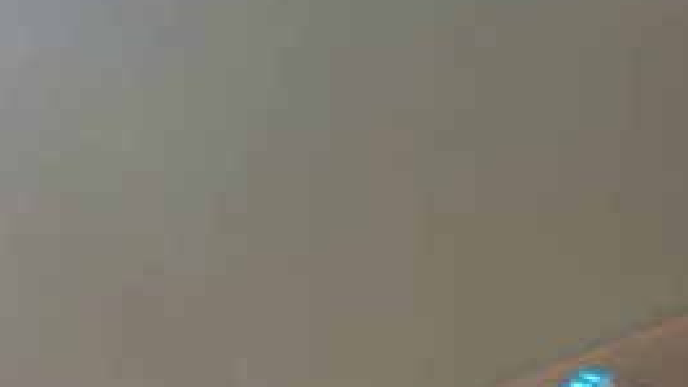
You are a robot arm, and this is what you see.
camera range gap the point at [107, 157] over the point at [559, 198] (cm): 10.9
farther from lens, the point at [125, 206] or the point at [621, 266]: point at [125, 206]
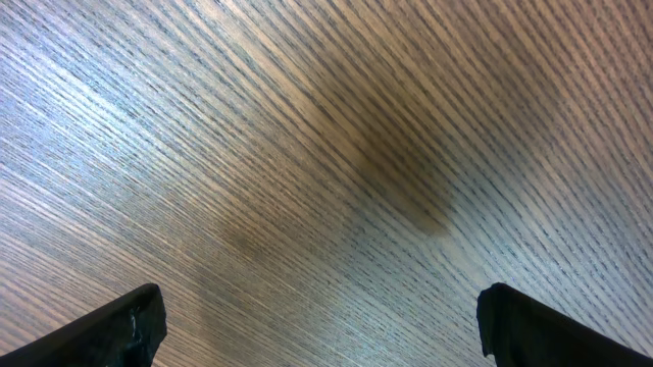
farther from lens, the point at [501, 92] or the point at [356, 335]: point at [356, 335]
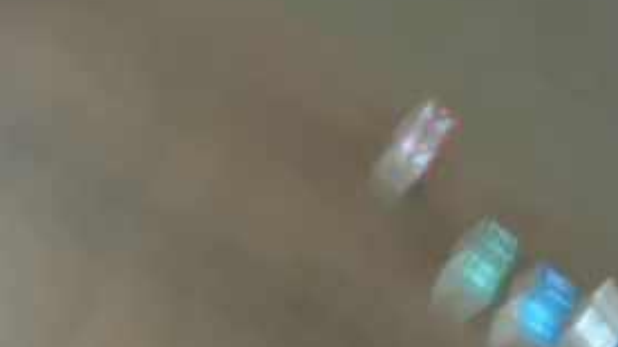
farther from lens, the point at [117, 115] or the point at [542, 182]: point at [542, 182]
